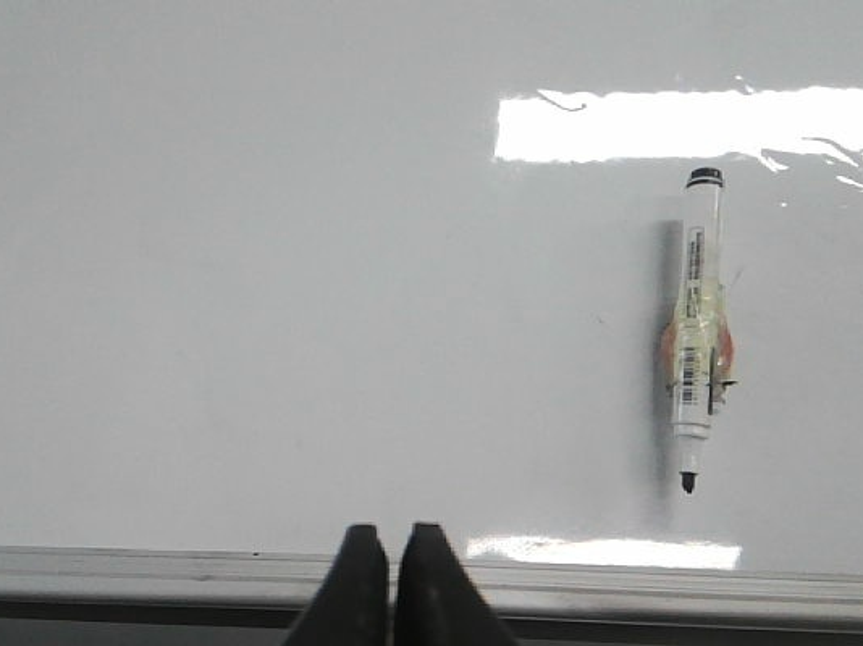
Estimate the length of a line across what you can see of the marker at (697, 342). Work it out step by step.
Actual size ≈ 13.0 cm
Edges: (697, 170), (697, 474)
Size in the image = 474 − 170 = 304 px
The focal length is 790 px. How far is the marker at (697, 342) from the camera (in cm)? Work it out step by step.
Distance from the camera = focal length × actual size / size in the image = 790 × 13.0 / 304 = 33.8 cm
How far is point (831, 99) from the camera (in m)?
0.385
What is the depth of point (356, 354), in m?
0.346
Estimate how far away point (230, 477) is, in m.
0.331
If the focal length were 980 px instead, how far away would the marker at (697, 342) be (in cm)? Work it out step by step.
Distance from the camera = focal length × actual size / size in the image = 980 × 13.0 / 304 = 41.9 cm
